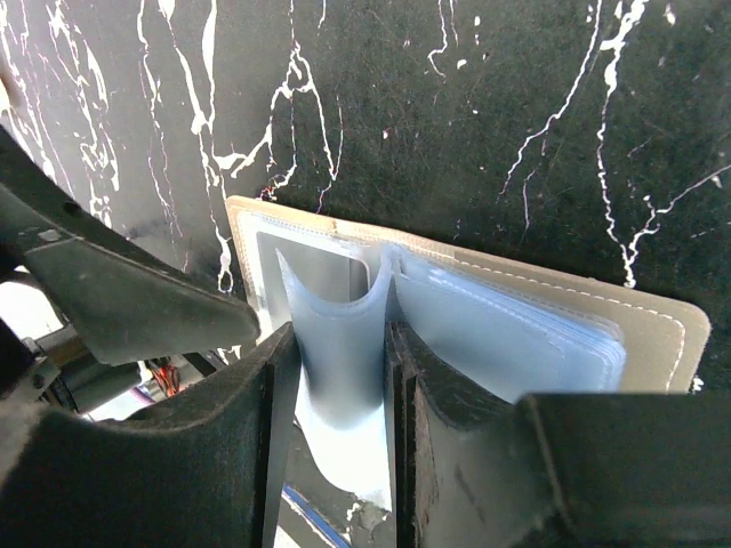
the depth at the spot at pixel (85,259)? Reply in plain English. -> The camera is separated from the spot at pixel (85,259) by 156mm.
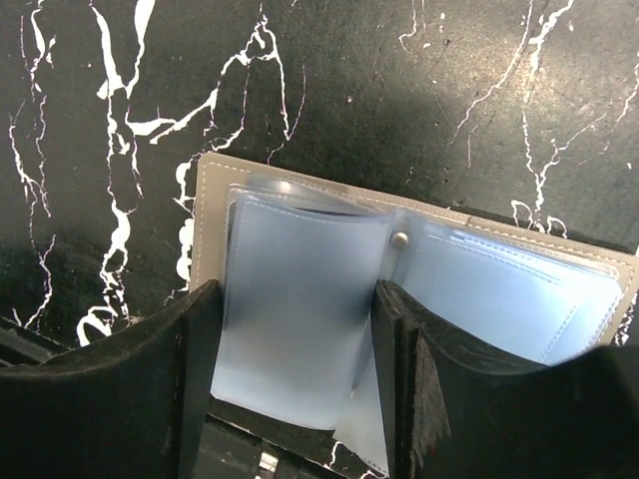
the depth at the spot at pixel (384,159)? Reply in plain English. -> The camera is separated from the spot at pixel (384,159) by 139mm.
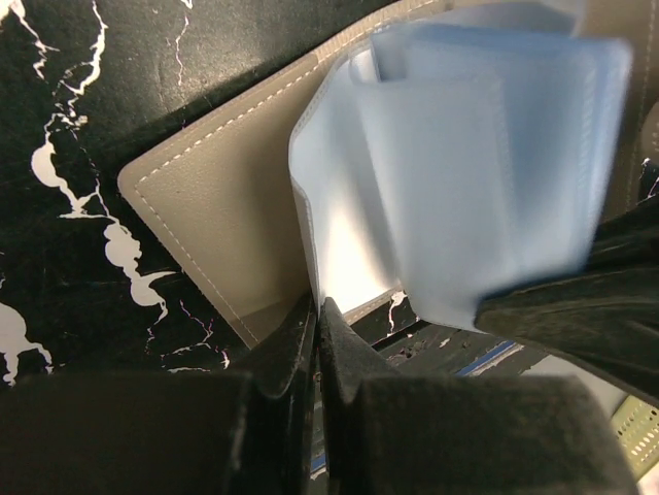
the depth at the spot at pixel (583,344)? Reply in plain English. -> The camera is separated from the spot at pixel (583,344) by 114mm.
